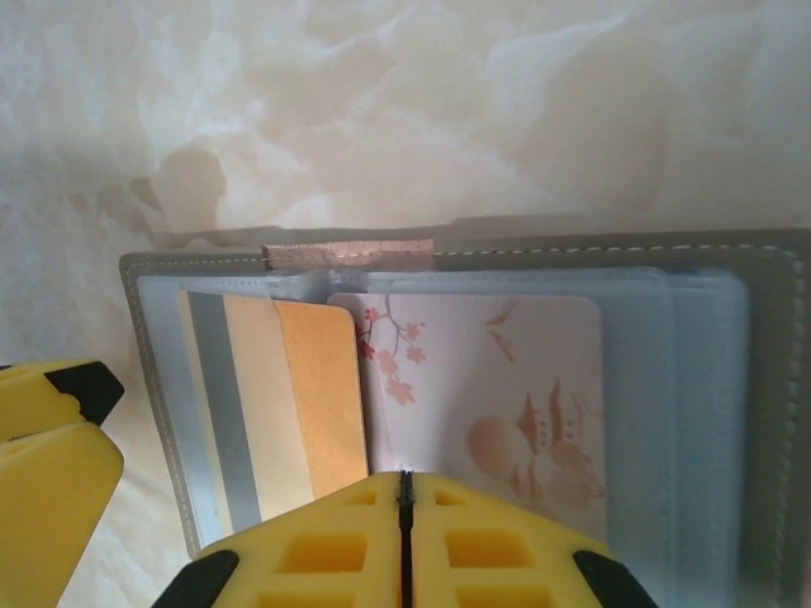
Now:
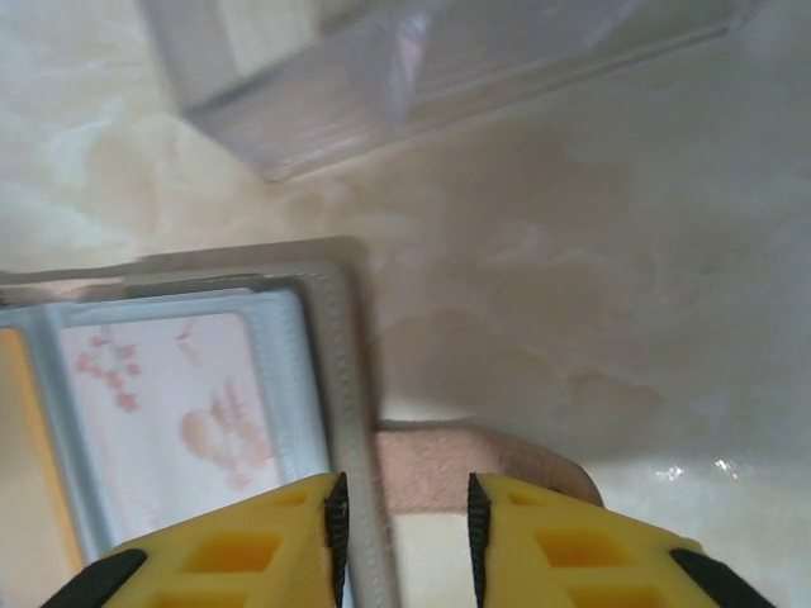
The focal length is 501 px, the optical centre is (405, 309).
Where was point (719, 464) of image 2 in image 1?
out of view
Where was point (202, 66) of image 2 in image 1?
out of view
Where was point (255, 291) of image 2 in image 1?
moved
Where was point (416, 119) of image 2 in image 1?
out of view
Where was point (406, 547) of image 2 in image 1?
out of view
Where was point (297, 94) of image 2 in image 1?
out of view
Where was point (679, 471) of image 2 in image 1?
out of view
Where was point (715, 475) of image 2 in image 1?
out of view
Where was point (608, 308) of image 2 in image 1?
out of view
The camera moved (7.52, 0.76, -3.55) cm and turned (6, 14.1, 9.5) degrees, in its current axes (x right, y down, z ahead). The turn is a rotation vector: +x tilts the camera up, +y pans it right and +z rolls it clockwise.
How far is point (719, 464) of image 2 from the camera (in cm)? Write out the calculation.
Same point in image 1: out of view, so can't triangulate
Estimated depth ≈ 9.9 cm
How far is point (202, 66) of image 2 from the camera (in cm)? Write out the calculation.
Same point in image 1: out of view, so can't triangulate
Estimated depth ≈ 10.7 cm
